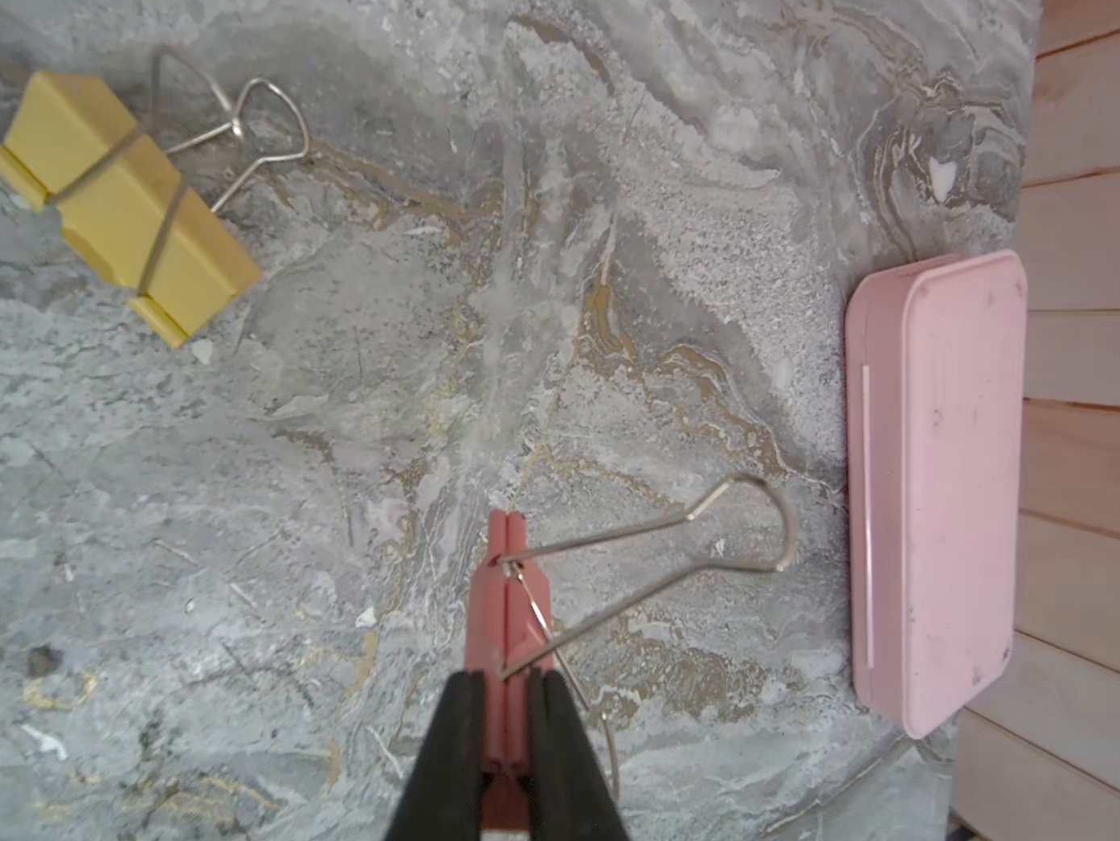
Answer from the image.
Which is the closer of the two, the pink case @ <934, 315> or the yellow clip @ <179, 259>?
The yellow clip.
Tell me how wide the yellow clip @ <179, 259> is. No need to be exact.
3 centimetres.
